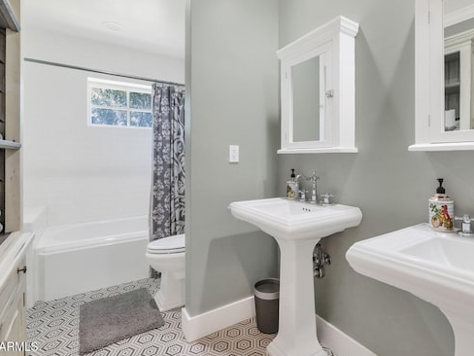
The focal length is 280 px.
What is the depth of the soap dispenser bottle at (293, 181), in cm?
184.8
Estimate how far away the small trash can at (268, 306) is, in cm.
176.1
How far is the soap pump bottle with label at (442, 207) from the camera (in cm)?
107.6
